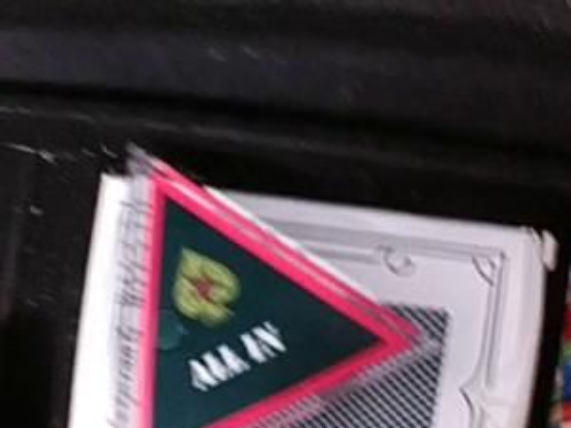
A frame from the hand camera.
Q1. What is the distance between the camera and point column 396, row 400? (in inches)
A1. 4.4

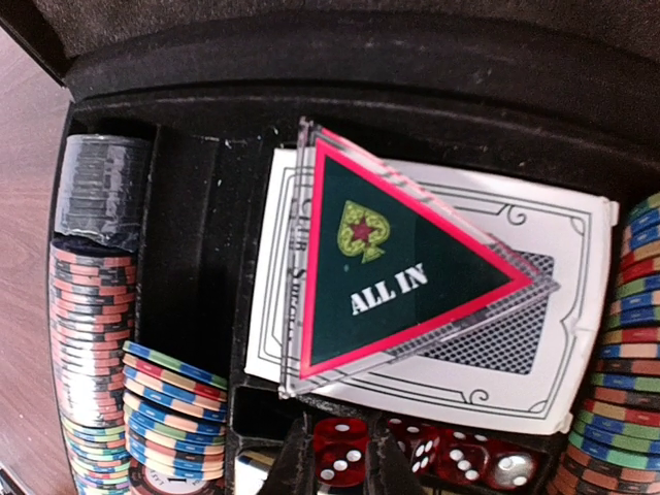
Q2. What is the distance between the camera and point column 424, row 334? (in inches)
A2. 2.9

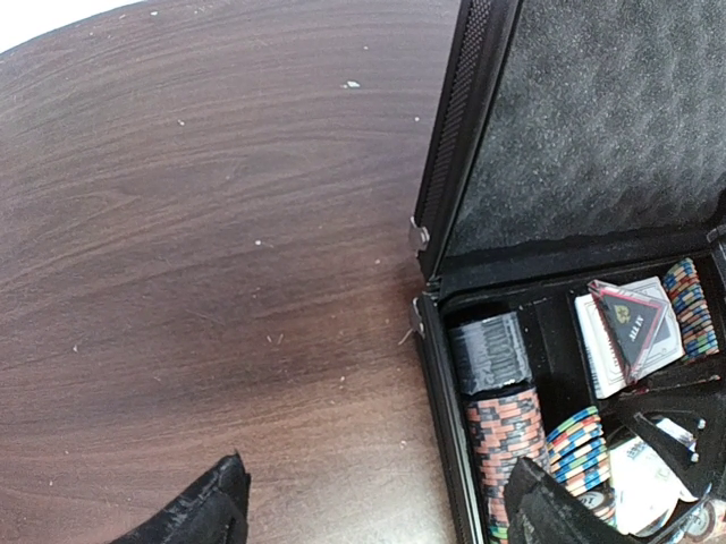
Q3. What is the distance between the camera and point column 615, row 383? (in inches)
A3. 7.8

